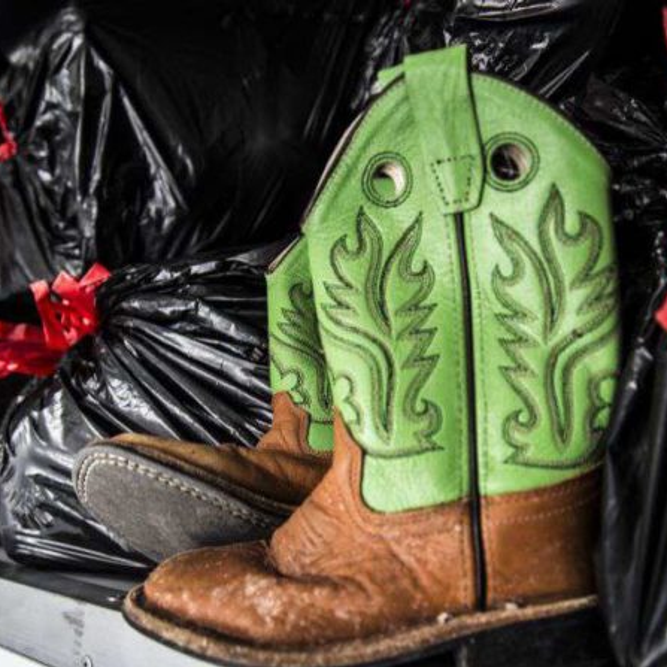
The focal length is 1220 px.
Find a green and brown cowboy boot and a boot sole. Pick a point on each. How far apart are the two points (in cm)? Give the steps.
Green and brown cowboy boot: at (439, 402), depth ~ 48.8 cm
Boot sole: at (463, 636), depth ~ 45.6 cm
Offset across the image ~ 8.7 cm
Depth offset = 48.8 - 45.6 = 3.2 cm
Total distance = sqrt(offset across the image**2 + depth offset**2) = sqrt(8.7**2 + 3.2**2) = 9.3 cm
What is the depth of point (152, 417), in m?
0.688
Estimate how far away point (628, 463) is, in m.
0.461
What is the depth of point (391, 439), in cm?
49.2
